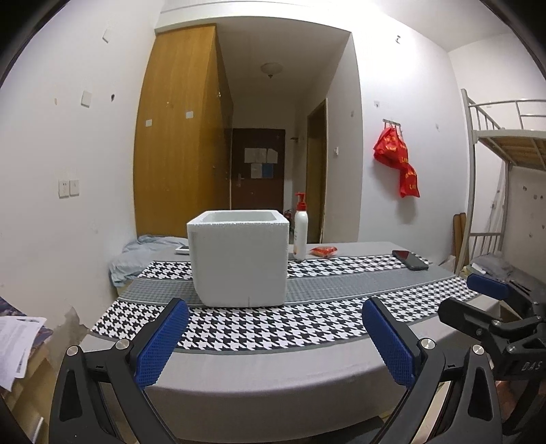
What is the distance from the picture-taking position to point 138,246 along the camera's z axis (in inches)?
54.30

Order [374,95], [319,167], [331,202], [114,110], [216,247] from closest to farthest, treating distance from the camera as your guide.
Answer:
1. [216,247]
2. [114,110]
3. [374,95]
4. [331,202]
5. [319,167]

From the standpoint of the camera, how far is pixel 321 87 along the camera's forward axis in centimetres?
215.9

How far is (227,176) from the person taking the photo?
3633 mm

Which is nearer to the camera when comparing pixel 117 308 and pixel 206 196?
pixel 117 308

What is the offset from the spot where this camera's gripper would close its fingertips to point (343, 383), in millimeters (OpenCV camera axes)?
(91, 157, 87)

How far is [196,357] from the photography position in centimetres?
24.8

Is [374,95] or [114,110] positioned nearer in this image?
[114,110]

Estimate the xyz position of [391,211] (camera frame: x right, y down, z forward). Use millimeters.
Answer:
(1020, -231, 1619)

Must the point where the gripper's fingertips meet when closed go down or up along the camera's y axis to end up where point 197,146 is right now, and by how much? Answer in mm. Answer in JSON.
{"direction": "up", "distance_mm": 731}

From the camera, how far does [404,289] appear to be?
0.435 m

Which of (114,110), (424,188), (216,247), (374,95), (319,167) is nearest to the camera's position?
(216,247)

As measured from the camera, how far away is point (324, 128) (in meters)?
2.205

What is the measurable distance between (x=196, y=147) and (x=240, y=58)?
1608 millimetres

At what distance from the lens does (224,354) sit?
26.1 cm

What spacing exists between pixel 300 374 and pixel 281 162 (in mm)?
4109

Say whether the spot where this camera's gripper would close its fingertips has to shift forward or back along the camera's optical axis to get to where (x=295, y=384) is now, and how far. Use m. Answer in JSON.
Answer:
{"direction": "forward", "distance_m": 0.083}

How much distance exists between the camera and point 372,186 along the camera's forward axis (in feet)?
5.071

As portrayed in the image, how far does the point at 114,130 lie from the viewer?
3.290 feet

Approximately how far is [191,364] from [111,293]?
4.394 feet

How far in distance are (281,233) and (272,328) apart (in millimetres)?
160

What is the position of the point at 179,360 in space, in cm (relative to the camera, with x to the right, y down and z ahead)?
(-13.3, 17.1, 23.7)

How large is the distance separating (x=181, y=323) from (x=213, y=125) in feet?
7.352

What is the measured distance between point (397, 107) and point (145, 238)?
8.099 ft

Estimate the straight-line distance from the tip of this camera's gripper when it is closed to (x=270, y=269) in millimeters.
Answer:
238

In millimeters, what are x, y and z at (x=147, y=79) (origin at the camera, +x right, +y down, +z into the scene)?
(-1106, -1373, 1173)

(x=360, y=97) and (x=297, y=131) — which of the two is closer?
(x=360, y=97)
